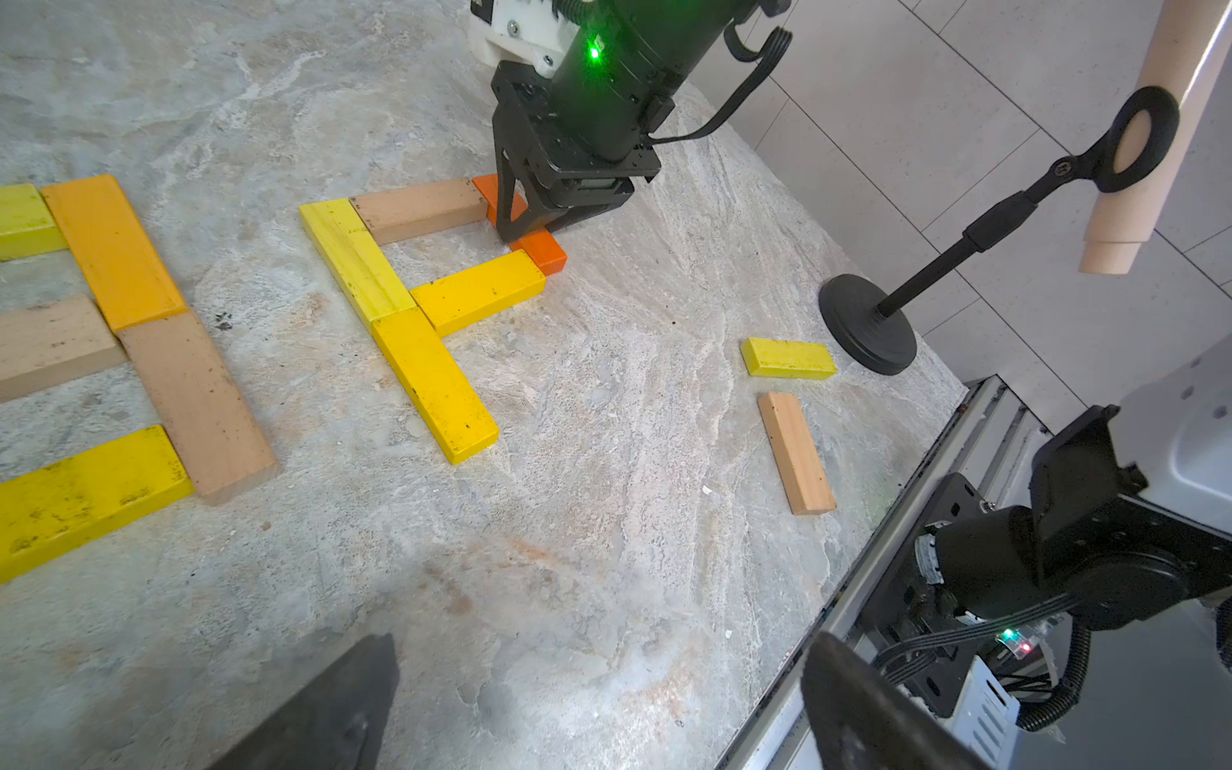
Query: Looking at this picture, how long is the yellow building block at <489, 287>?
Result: Roughly 8.4cm.
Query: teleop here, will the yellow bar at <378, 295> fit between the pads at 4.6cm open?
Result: yes
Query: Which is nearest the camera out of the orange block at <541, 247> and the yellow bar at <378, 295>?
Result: The yellow bar is closer.
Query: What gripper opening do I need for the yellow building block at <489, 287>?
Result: Just about 3.2cm.
